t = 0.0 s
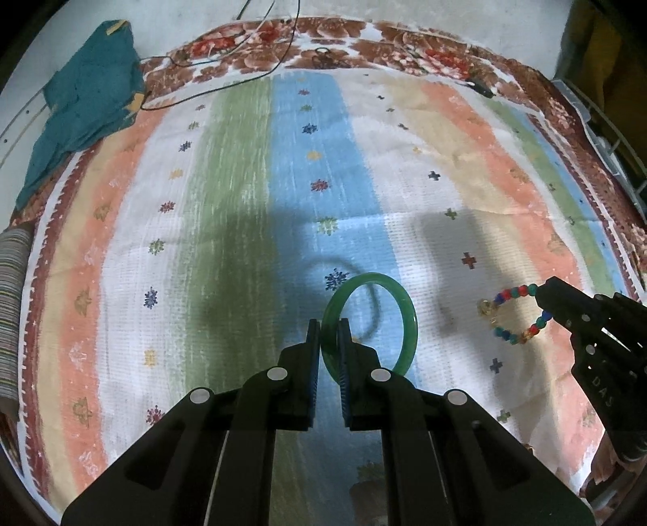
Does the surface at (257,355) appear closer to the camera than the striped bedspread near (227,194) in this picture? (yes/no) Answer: Yes
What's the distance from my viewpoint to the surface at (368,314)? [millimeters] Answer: Around 211 millimetres.
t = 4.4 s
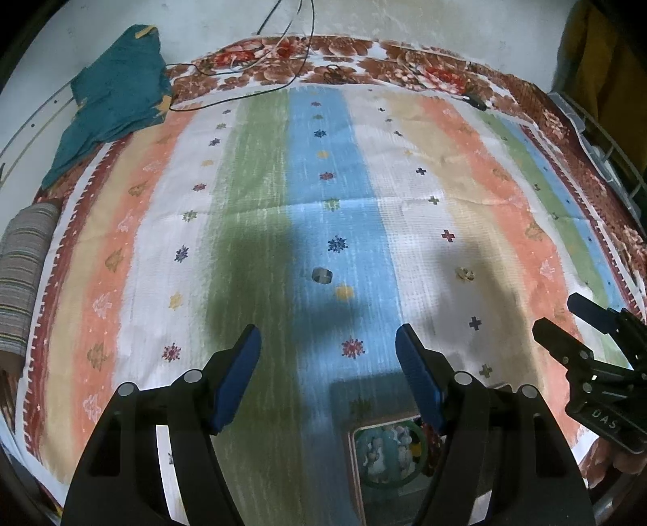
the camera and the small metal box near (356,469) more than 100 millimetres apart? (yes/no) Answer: Yes
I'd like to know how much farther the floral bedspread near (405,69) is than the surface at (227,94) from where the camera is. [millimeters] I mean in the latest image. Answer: 83 millimetres more distance.
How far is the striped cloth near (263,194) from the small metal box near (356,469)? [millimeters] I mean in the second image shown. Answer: Approximately 316 millimetres.
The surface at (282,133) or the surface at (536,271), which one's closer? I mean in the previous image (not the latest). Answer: It's the surface at (536,271).
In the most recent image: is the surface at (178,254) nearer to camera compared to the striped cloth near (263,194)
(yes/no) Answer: Yes
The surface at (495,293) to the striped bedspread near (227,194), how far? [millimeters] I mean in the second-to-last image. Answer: Estimated: 315 millimetres.
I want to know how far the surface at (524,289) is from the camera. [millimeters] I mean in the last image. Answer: About 259 millimetres.
